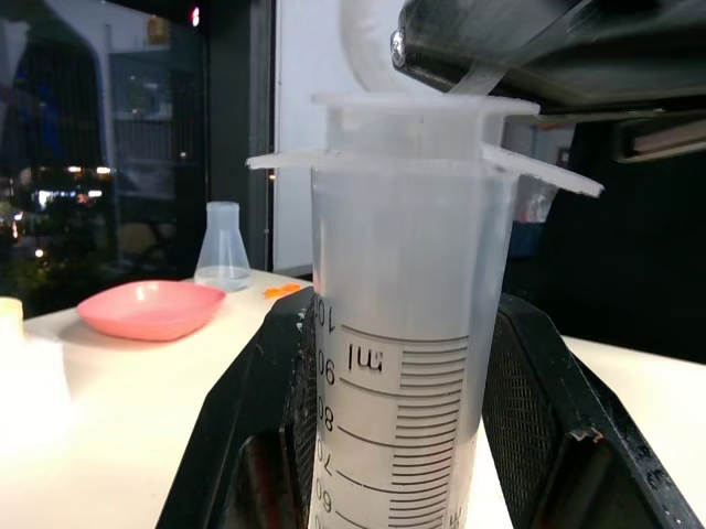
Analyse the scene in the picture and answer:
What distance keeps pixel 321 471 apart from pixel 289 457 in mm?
31

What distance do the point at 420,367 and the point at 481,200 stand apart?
2.9 cm

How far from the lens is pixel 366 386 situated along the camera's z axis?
0.076 metres

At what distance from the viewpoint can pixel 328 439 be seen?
8.4 centimetres

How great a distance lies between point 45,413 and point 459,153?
423 millimetres

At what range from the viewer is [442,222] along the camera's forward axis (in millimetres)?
68

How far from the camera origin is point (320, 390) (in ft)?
0.277

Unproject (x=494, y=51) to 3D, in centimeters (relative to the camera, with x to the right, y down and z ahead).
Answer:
(2.3, -3.5, 7.0)

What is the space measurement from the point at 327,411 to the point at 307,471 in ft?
0.042

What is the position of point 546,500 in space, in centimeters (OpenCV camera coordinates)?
(2.8, 3.4, 6.3)

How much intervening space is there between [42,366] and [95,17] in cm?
76.5

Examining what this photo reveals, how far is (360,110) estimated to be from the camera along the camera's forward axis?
6.9 centimetres

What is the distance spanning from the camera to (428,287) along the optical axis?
0.070 meters

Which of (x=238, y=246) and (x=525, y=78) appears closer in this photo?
(x=525, y=78)

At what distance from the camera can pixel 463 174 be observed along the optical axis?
6.7 cm

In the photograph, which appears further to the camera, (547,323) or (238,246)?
(238,246)

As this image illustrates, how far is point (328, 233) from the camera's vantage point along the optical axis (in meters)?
0.075

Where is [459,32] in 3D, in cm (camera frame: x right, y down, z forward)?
(1.7, -3.8, 7.0)

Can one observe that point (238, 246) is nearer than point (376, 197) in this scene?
No

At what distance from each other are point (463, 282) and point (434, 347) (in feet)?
0.039

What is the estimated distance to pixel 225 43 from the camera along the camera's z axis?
2.840 feet
